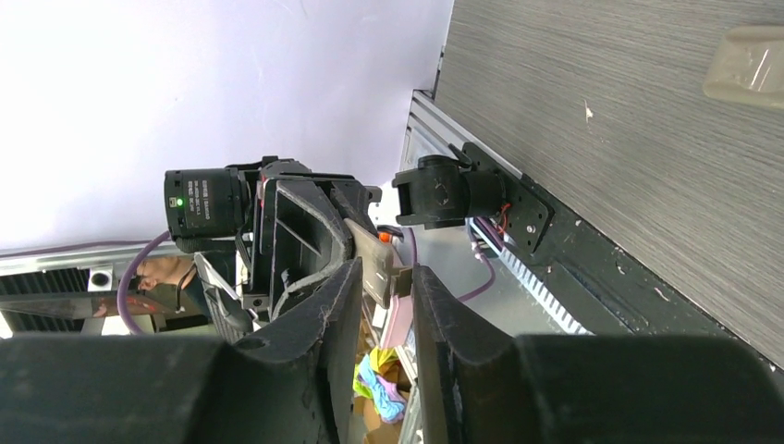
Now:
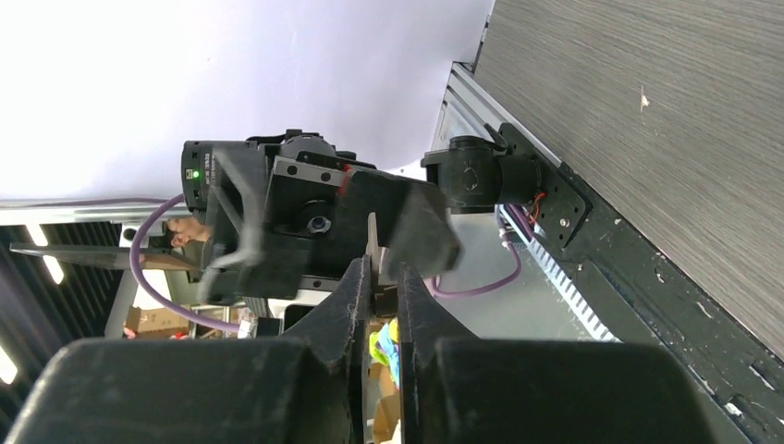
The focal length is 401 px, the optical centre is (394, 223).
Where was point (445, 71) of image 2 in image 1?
[406, 99]
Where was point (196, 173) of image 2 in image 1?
[180, 201]
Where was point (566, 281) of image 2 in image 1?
[538, 284]
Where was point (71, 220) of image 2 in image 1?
[33, 269]
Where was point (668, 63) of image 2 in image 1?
[605, 78]
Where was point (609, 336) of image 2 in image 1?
[583, 331]
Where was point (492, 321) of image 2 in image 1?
hidden
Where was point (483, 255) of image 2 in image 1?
[457, 268]
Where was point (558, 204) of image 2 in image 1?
[524, 213]
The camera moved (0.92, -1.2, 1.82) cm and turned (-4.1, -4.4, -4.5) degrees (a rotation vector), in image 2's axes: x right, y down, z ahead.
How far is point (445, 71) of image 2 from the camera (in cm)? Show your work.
Same point in image 1: (406, 99)
Lens distortion: small
Without the rotation = (406, 99) rotated by (4.1, 4.4, 4.5) degrees = (449, 69)
Parallax in x = 449 − 445 = 4 px, too small to triangulate
Depth ≈ 71.9 cm
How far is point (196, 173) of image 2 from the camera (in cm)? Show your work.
Same point in image 1: (180, 201)
Lens distortion: small
Without the rotation = (180, 201) rotated by (4.1, 4.4, 4.5) degrees = (220, 158)
Parallax in x = 220 − 196 = 24 px
Pixels from centre = 220 − 394 = -174 px
Depth = (focal length × move right − pixels from centre × move ahead) / parallax = (401 × 0.92 − (-174) × 1.82) / 24 = (368.92 − (-316.68)) / 24 = 685.6 / 24 = 28.6 cm
